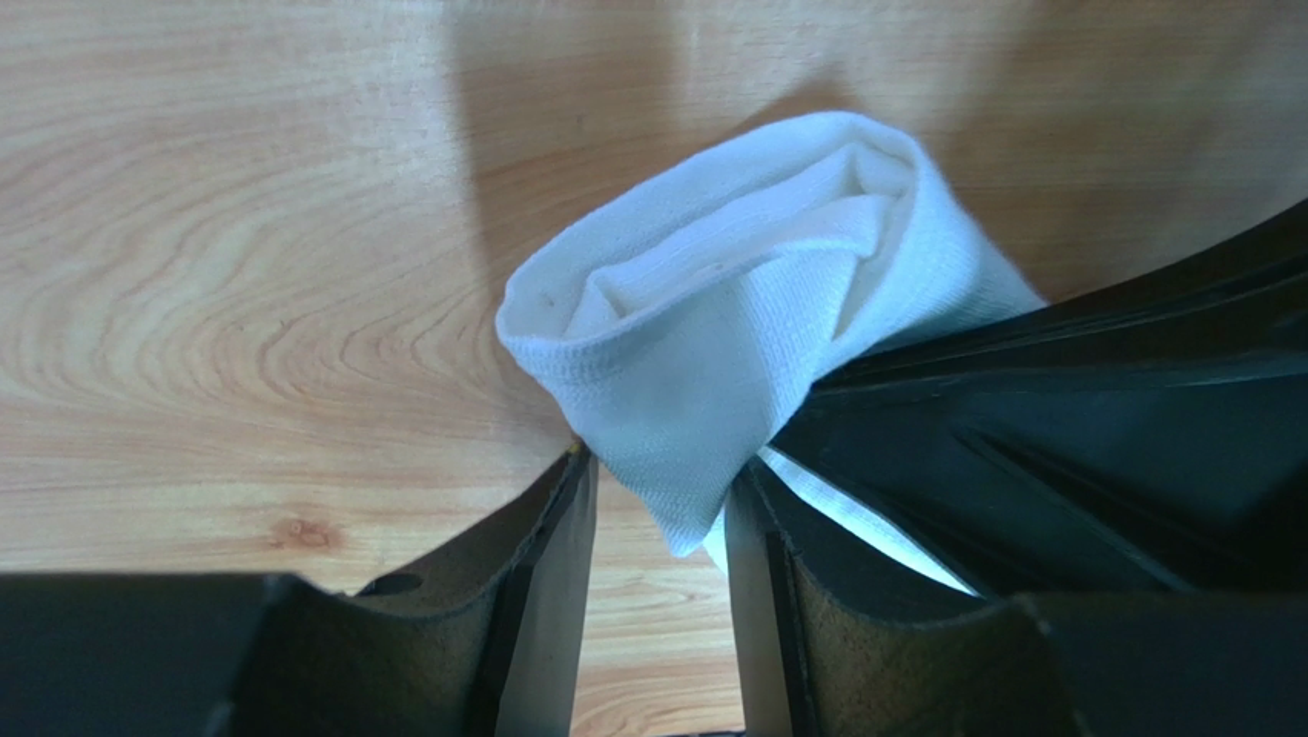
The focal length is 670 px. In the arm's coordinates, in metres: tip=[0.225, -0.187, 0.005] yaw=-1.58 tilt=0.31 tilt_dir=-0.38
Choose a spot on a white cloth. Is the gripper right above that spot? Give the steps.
White cloth: at (792, 254)
Spot straight below the gripper: (659, 456)
Offset right in the image: about 0.021 m
Offset up in the image: about 0.054 m
Image right, in the arm's axes = (cos(yaw), sin(yaw)) = (cos(-1.58), sin(-1.58)) = (-0.009, -1.000)
Image up, in the arm's axes = (-sin(yaw), cos(yaw)) = (1.000, -0.009)
Move = offset right * image right + offset up * image up = 0.021 * (-0.009, -1.000) + 0.054 * (1.000, -0.009) = (0.054, -0.021) m
Target = tip + move = (0.225, -0.187) + (0.054, -0.021) = (0.279, -0.208) m
Length of the move = sqrt(0.054^2 + (-0.021)^2) = 0.058 m
Lined up (within 0.02 m)? 0.058 >= 0.02, so no
